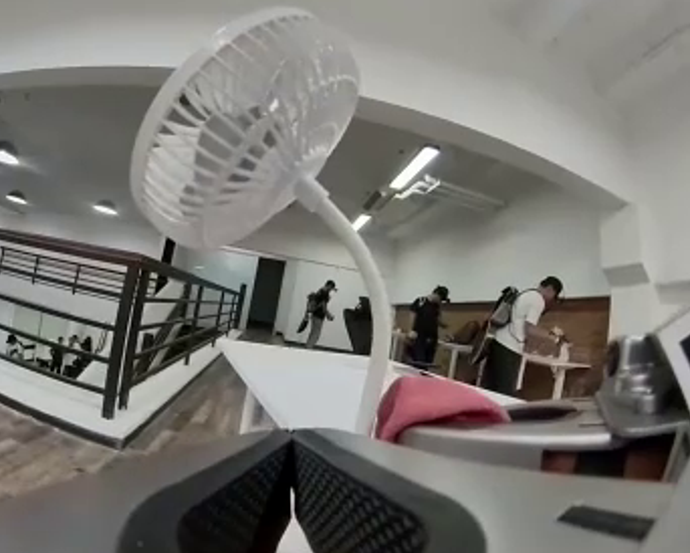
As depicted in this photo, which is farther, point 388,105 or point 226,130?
point 388,105

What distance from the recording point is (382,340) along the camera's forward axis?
0.16m

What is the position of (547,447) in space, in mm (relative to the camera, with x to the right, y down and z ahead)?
(83, 66, 104)

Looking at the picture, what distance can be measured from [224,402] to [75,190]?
6.09m

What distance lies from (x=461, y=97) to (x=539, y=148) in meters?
0.65

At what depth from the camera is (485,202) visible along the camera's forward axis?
4107mm

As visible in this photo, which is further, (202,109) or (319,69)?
(319,69)

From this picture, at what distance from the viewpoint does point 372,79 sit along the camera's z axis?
1.65 meters

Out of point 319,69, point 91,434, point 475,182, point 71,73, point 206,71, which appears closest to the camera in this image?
point 206,71

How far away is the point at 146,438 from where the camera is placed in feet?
4.18

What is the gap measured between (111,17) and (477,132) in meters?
2.59

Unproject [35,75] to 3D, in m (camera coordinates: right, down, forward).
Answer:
(-2.075, -1.451, 1.199)

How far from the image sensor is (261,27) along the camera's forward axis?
98 millimetres

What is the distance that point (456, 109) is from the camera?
69.31 inches

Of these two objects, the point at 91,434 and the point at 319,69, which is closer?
the point at 319,69

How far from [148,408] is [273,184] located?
1.92 metres

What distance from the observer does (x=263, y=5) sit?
1567 millimetres

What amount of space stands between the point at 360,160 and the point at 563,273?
3.25 metres

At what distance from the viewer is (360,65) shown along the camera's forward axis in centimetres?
165.4

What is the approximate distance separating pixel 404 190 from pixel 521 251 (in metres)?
1.73

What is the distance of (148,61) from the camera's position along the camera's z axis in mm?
1352

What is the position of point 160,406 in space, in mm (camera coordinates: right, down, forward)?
(-1118, 828, 1574)

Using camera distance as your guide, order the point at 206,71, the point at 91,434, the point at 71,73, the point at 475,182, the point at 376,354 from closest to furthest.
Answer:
1. the point at 206,71
2. the point at 376,354
3. the point at 91,434
4. the point at 71,73
5. the point at 475,182
